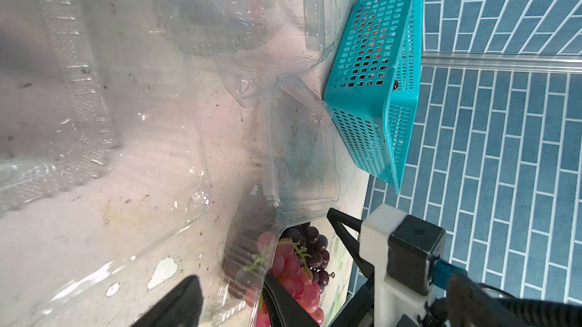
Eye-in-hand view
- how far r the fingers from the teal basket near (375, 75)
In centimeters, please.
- 26.5 centimetres
